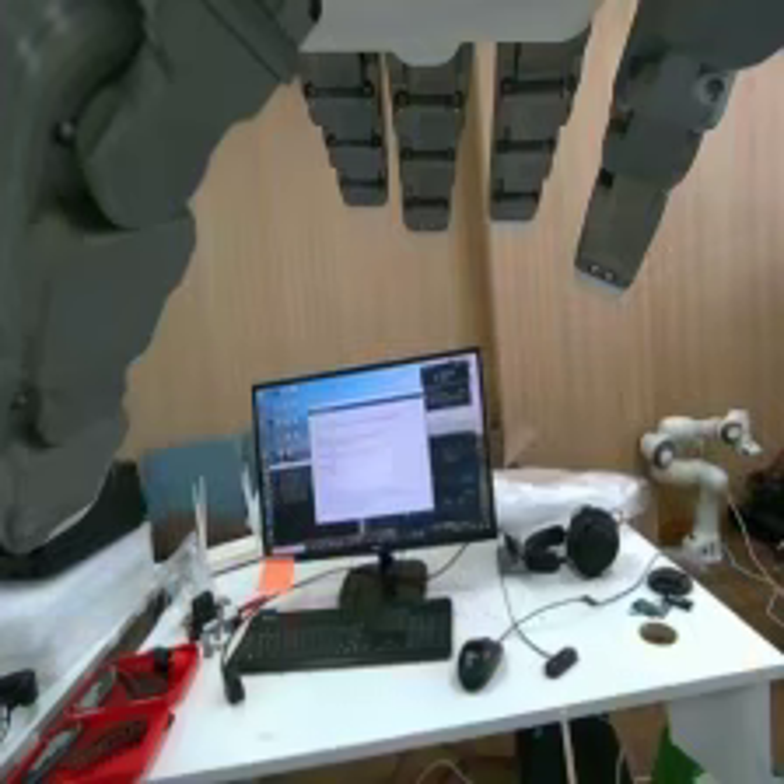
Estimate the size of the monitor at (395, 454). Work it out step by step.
True size ≈ 52.7 cm
Edges: (260, 468), (487, 445)
Apparent size = √((487 - 260)² + (468 - 445)²) = 228 px
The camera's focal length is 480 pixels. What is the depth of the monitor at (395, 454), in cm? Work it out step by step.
Distance = focal length × true size / apparent size = 480 × 52.7 / 228 = 110.9 cm
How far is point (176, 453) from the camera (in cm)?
255.4
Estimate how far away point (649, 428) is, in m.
2.605
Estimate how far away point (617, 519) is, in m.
1.132
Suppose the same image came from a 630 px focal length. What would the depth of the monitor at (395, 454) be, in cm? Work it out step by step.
Distance = focal length × true size / apparent size = 630 × 52.7 / 228 = 145.6 cm
